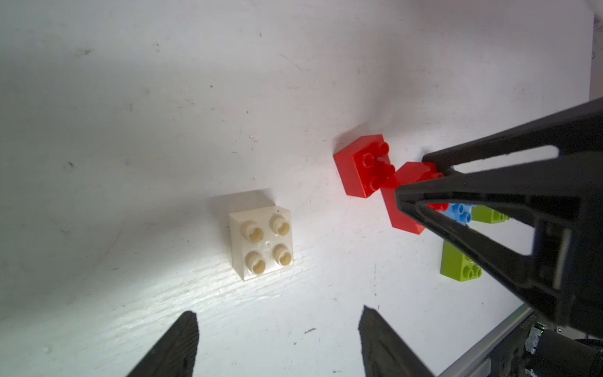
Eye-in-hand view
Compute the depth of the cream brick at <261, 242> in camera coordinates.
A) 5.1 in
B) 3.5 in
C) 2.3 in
A) 5.1 in

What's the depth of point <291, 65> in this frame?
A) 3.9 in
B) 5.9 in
B) 5.9 in

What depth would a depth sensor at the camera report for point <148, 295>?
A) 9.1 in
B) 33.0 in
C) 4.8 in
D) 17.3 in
C) 4.8 in

